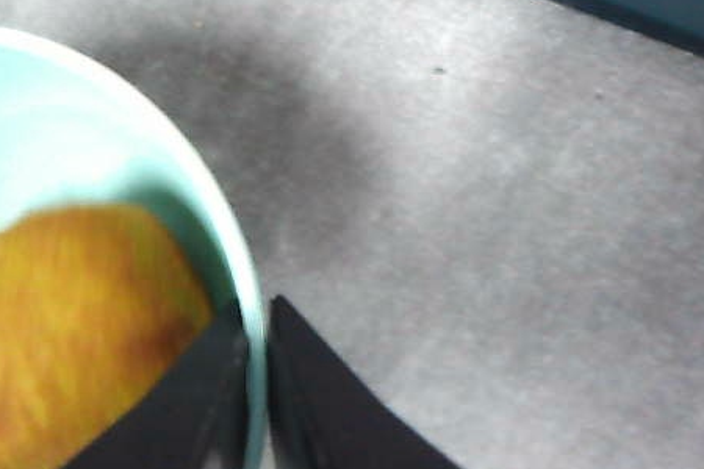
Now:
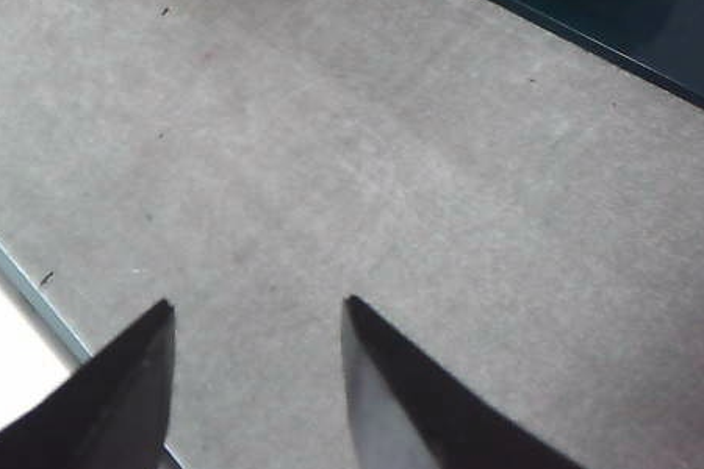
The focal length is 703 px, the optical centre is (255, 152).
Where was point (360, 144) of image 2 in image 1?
hidden
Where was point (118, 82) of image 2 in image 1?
out of view
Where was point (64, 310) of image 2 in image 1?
out of view
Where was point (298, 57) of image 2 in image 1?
hidden
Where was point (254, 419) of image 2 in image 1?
out of view
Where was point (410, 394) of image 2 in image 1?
on the gripper
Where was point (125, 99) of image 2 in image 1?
out of view
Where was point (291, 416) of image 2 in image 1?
out of view
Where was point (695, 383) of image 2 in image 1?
out of view
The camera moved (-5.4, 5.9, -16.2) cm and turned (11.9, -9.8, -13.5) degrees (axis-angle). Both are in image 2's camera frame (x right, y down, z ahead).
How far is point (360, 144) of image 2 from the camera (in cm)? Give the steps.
Same point in image 1: hidden, so can't triangulate
Depth ≈ 32.7 cm
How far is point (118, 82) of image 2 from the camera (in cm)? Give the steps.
Same point in image 1: out of view, so can't triangulate
Depth ≈ 38.5 cm
